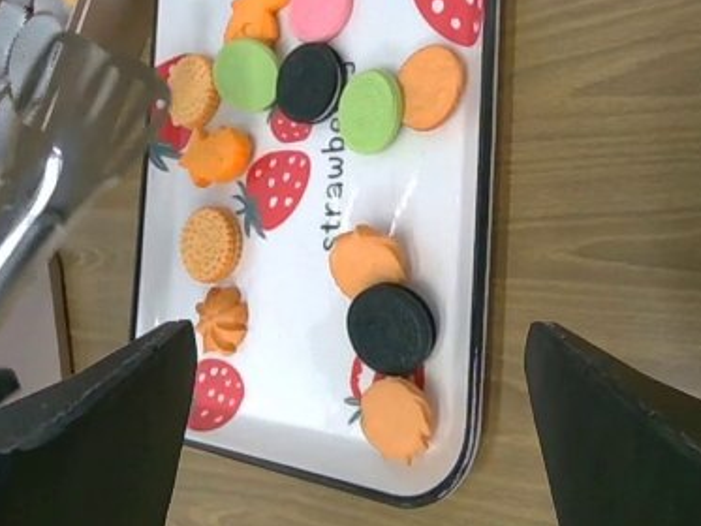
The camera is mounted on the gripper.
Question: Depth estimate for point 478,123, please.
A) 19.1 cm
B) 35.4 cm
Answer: B

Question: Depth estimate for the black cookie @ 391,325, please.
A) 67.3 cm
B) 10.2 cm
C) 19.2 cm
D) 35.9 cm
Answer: D

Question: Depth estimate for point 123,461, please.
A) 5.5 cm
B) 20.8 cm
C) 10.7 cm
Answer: C

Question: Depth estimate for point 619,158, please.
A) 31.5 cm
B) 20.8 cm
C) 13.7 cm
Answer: A

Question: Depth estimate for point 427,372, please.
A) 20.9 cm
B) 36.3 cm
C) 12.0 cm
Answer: B

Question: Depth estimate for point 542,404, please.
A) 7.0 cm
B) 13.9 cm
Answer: B

